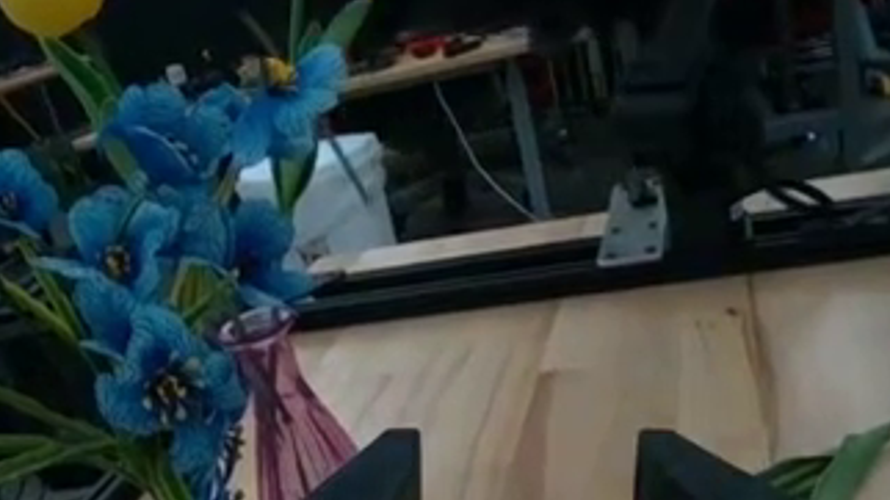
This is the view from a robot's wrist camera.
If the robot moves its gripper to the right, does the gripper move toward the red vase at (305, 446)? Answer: no
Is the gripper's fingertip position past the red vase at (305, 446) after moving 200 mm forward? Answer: no
